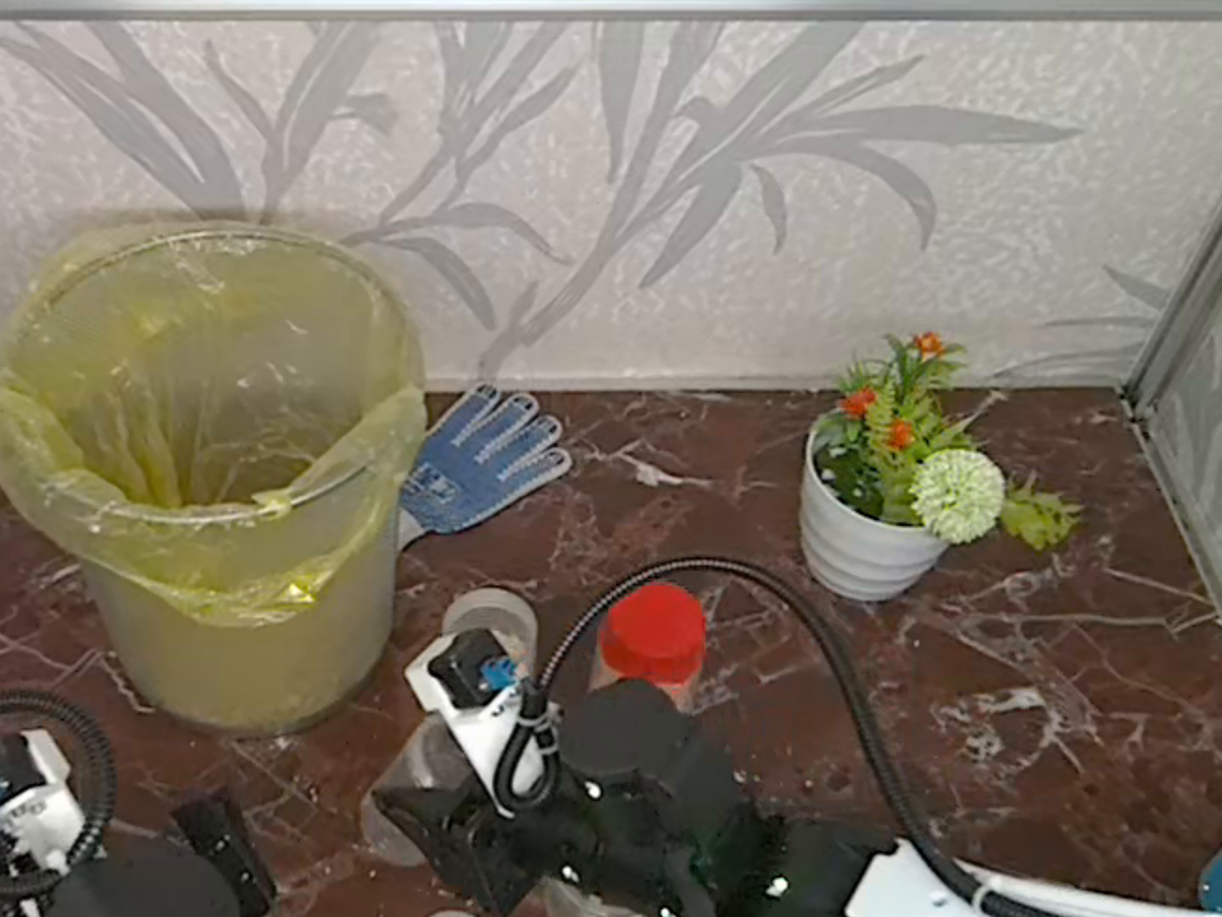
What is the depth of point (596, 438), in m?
1.20
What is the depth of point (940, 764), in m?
1.00
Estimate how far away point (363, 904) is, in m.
0.93
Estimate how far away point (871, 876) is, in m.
0.59
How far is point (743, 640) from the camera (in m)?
1.07
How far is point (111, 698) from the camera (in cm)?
103.3
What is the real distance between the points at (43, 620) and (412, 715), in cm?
30.3
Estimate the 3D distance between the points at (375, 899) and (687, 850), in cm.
36.9
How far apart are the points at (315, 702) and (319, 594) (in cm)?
16.5
